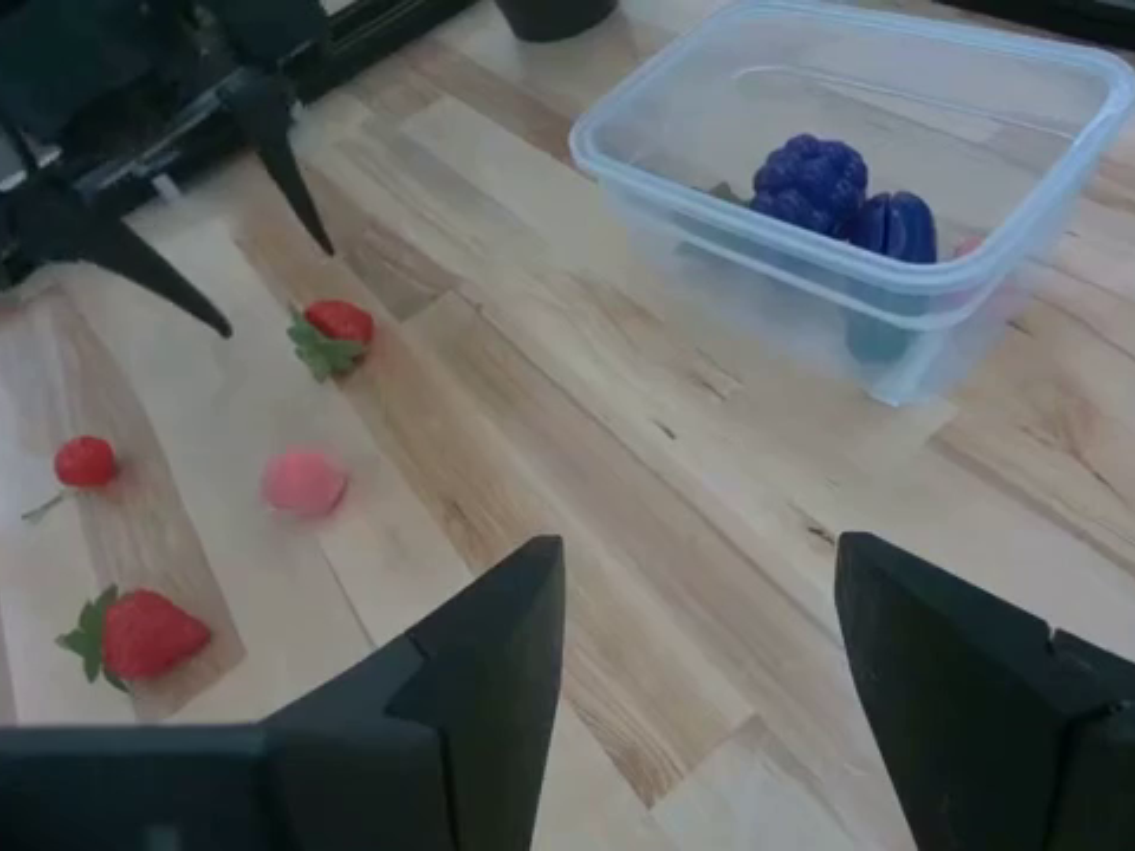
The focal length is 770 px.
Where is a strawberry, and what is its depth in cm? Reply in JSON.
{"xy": [135, 637], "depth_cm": 28.7}
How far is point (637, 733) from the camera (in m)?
0.244
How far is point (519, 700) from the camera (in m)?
0.078
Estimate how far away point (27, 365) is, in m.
0.461
